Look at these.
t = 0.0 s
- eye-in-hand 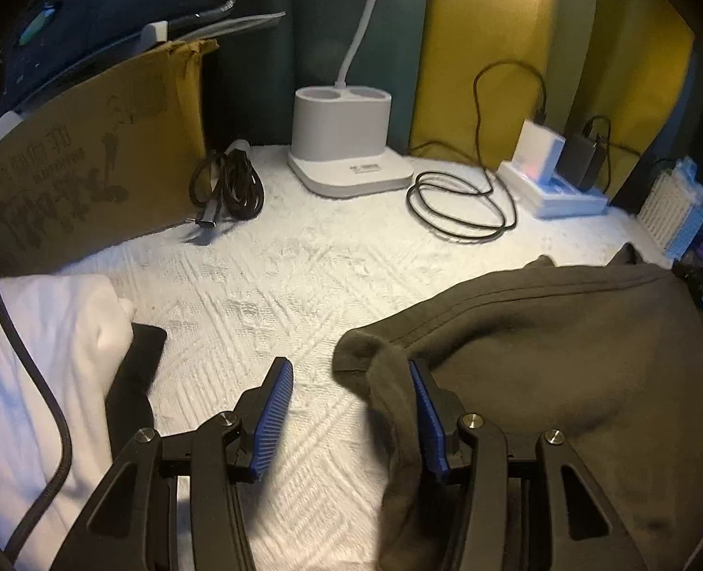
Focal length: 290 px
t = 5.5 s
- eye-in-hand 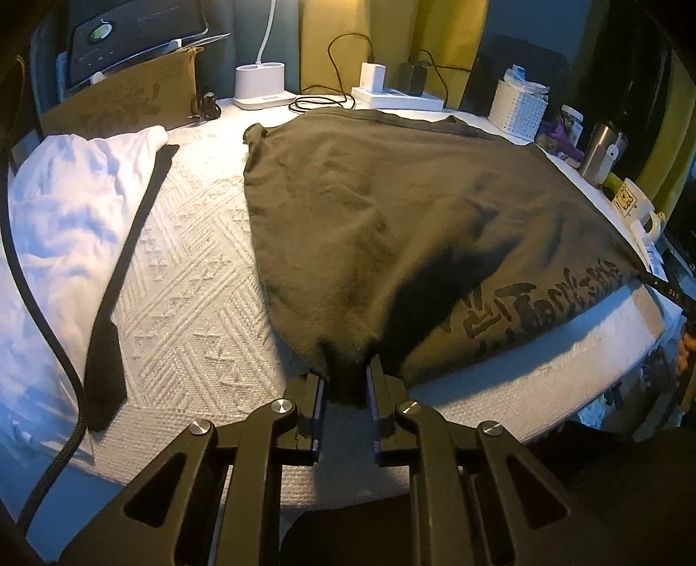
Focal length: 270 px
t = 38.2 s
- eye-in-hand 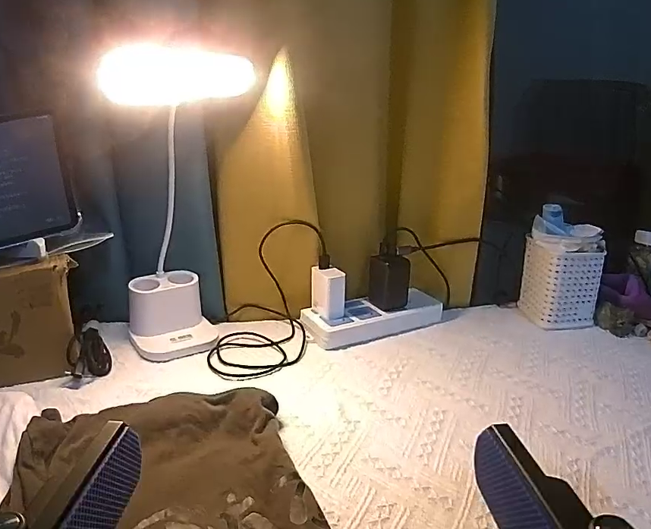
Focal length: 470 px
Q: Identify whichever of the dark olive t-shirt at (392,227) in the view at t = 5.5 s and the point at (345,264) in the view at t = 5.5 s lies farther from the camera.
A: the dark olive t-shirt at (392,227) in the view at t = 5.5 s
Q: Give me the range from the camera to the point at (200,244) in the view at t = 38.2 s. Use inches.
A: approx. 22.5 inches
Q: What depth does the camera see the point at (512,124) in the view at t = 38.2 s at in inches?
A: approx. 26.1 inches
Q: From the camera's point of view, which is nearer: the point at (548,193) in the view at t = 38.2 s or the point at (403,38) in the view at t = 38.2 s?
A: the point at (403,38) in the view at t = 38.2 s
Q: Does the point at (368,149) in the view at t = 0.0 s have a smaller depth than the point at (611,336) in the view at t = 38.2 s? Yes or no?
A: yes
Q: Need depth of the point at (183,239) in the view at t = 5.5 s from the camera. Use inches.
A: approx. 6.8 inches
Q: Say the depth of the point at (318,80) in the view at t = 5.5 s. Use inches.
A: approx. 16.2 inches
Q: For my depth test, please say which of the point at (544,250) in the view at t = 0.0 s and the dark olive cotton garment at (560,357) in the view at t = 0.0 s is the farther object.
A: the point at (544,250) in the view at t = 0.0 s
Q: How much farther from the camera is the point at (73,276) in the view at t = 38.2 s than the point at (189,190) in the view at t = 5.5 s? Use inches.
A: 13.1 inches
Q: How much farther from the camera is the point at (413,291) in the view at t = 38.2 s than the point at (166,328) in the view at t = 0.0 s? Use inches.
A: 21.3 inches
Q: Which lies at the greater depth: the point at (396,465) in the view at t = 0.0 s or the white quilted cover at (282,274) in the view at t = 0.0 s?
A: the white quilted cover at (282,274) in the view at t = 0.0 s
